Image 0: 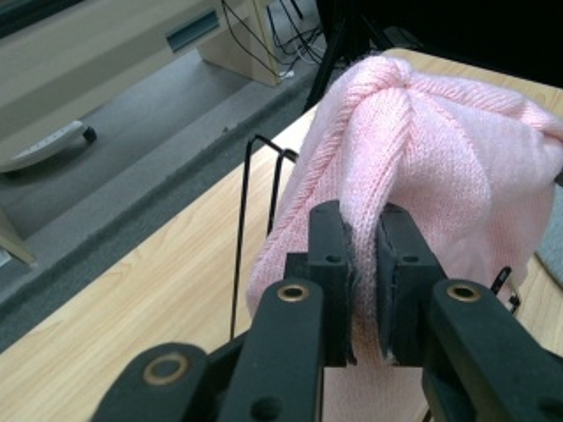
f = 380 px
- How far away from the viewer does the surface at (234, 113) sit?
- 162.2 centimetres or so.
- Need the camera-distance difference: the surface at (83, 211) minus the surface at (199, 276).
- 104.5 centimetres more distance.
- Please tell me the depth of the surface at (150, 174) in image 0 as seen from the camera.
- It's 148.9 centimetres away.
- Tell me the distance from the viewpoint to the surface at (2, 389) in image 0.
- It's about 36.9 centimetres away.
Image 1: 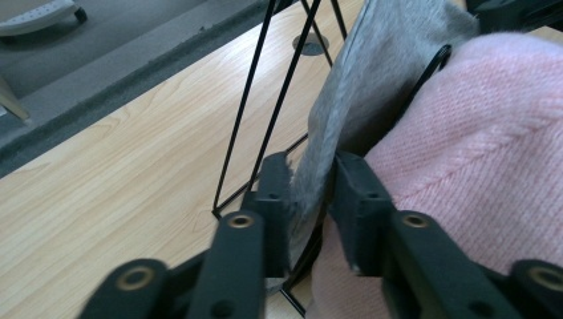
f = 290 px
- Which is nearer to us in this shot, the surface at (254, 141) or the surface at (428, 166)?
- It looks like the surface at (428, 166) is nearer.
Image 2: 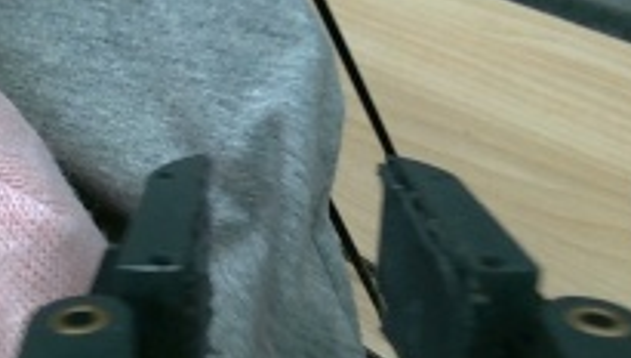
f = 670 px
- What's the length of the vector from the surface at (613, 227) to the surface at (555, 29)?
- Looks like 12.4 centimetres.
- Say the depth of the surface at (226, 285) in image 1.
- Looks like 5.3 centimetres.
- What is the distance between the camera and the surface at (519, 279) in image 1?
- 5.5 centimetres.
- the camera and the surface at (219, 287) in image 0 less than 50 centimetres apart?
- yes
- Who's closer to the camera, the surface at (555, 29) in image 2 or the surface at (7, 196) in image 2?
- Looks like the surface at (7, 196) in image 2.
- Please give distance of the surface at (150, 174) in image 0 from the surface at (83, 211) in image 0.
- The distance is about 26.3 centimetres.
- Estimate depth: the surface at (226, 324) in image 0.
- 35.4 centimetres or so.
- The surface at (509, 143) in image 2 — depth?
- I'd say 31.5 centimetres.
